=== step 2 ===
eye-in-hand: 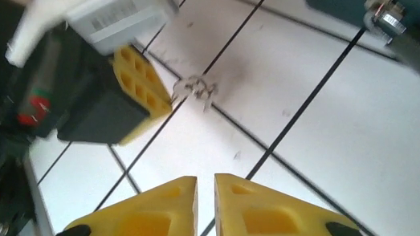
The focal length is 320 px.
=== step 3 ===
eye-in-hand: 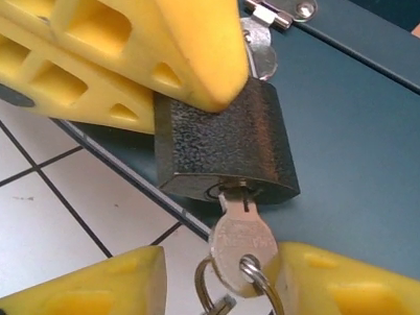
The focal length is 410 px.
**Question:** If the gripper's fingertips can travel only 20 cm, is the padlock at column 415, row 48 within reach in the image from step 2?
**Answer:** yes

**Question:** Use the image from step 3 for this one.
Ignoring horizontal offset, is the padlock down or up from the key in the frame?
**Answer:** up

